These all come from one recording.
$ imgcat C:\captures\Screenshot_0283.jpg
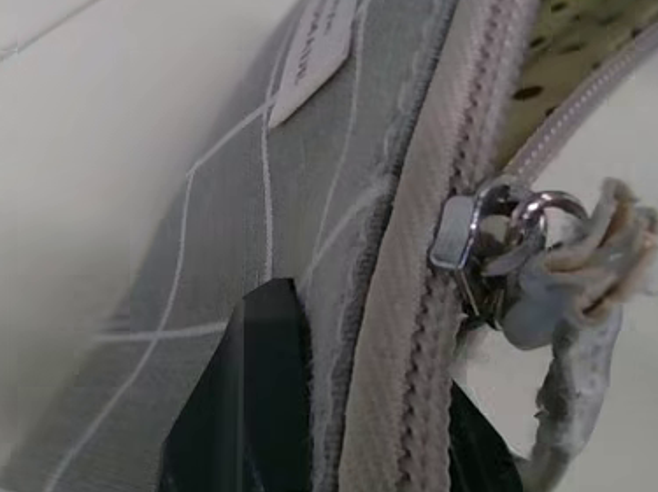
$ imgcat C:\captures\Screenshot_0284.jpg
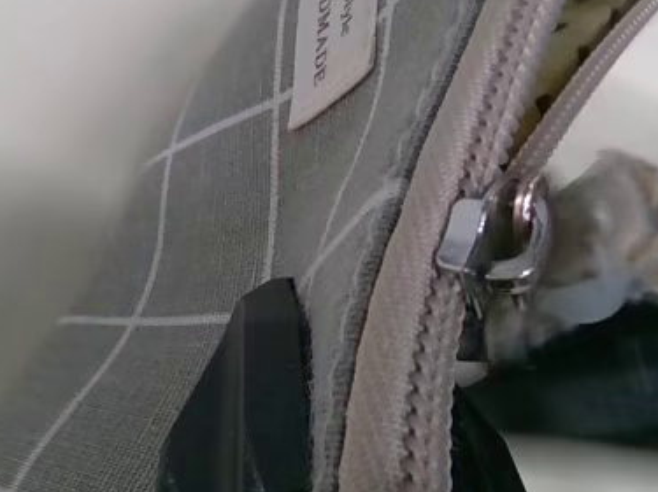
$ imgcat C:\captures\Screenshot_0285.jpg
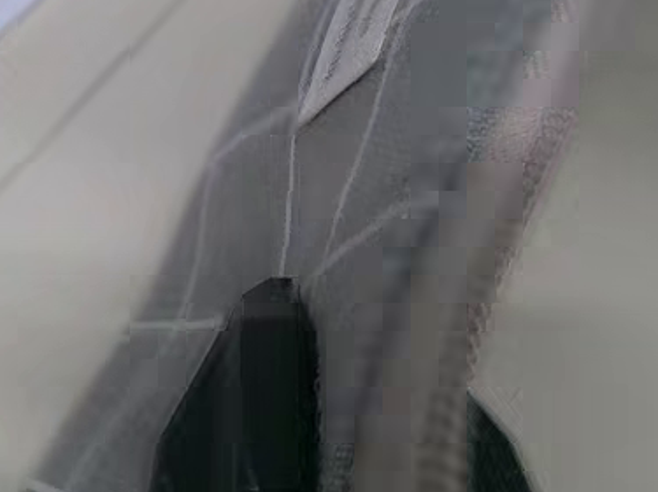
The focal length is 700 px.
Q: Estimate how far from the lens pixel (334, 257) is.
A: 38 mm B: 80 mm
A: B
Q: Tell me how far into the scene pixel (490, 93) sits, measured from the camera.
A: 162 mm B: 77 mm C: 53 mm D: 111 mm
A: B
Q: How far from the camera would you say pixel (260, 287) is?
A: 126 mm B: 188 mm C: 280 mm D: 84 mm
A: D
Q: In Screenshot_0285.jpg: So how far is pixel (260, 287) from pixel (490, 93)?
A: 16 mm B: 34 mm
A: B
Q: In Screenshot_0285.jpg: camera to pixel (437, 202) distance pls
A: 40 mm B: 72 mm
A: B
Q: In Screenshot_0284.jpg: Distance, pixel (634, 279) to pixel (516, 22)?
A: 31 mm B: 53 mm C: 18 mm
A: A
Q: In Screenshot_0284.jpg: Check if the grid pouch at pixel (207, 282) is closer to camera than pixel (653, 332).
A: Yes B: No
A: B
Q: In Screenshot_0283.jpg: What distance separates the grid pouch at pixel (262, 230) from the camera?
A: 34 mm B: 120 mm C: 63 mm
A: B
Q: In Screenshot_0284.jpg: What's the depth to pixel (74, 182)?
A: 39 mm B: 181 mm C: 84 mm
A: B
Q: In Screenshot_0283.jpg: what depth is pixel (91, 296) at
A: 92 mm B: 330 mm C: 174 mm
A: C
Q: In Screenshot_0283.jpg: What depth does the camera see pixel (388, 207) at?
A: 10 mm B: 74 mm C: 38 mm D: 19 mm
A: B
